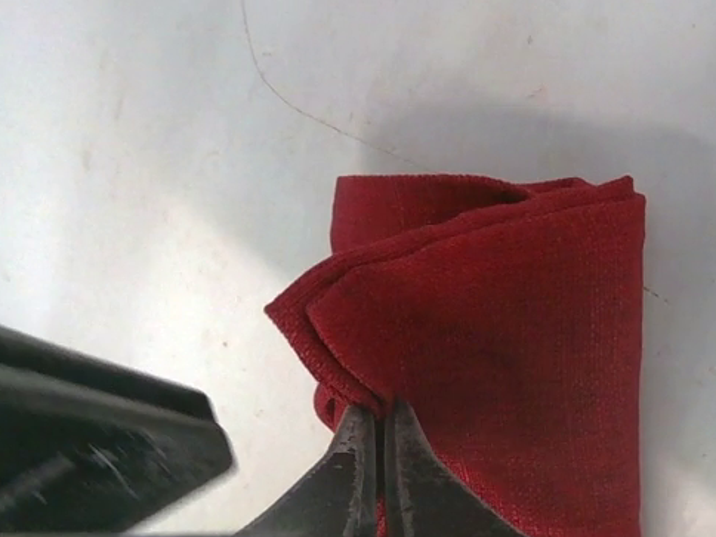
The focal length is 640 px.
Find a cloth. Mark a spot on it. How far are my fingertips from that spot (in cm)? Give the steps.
Where the fingertips would meet: pixel (381, 416), depth ≈ 14.9 cm
Cloth: pixel (463, 312), depth ≈ 12.6 cm
Forward = object depth - fingertip depth = 12.6 - 14.9 = -2.3 cm
Right of the fingertips ≈ 1.6 cm
Down from the fingertips ≈ -2.3 cm
Straight-line distance = √(forward² + right² + down²) = √((-2.3)² + 1.6² + (-2.3)²) = 3.6 cm
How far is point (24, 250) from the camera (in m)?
0.301
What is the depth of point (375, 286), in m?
0.124
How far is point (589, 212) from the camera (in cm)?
12.4
